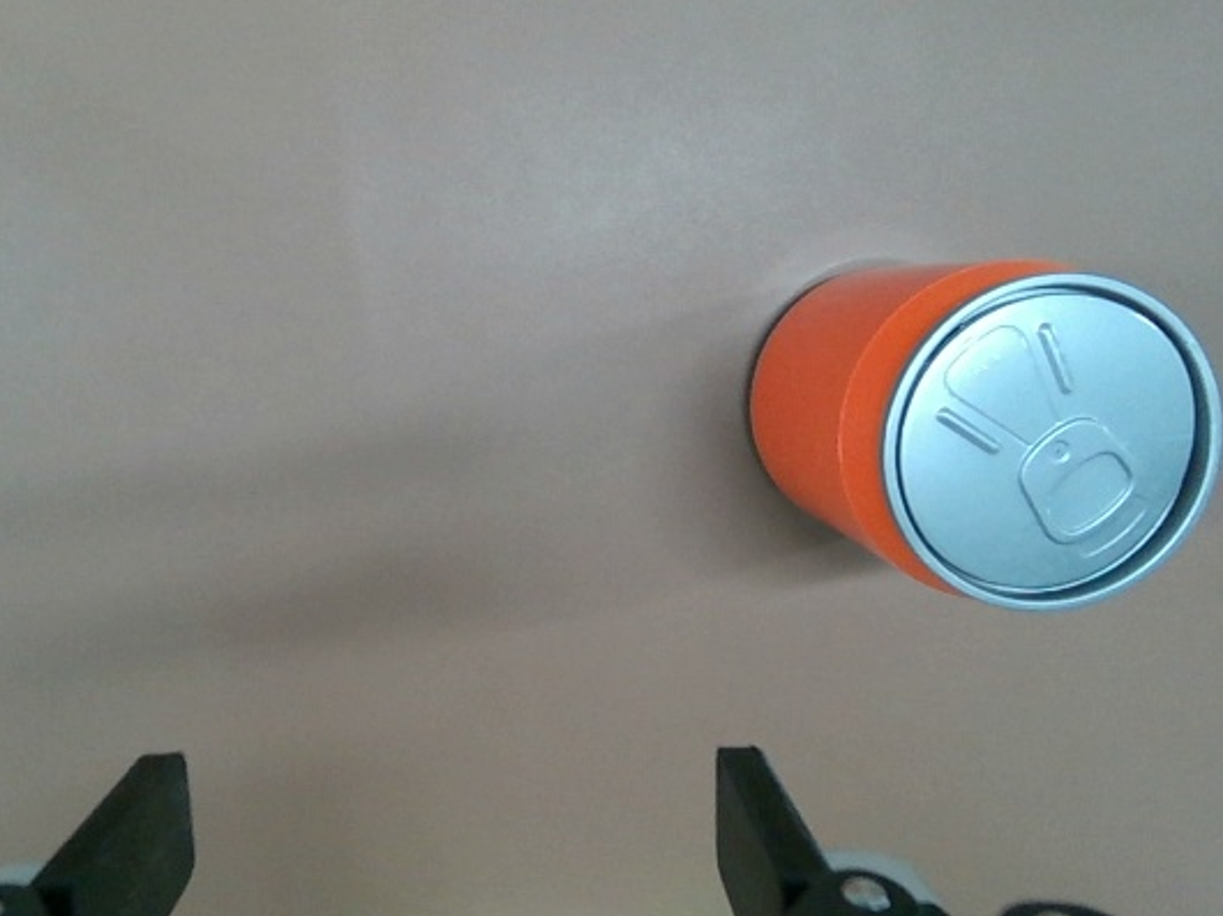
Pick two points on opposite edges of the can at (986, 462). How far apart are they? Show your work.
Real size ≈ 16.6 cm
Endpoints: (986, 264), (986, 601)
Size in pixels = 601 - 264 = 337 px
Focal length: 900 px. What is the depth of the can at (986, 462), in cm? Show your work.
Depth = focal length · real size / size in pixels = 900 · 16.6 / 337 = 44.3 cm
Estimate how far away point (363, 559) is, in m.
0.642
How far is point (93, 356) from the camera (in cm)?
61.5
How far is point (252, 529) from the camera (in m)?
0.637
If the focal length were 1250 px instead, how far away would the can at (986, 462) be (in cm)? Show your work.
Depth = focal length · real size / size in pixels = 1250 · 16.6 / 337 = 61.6 cm
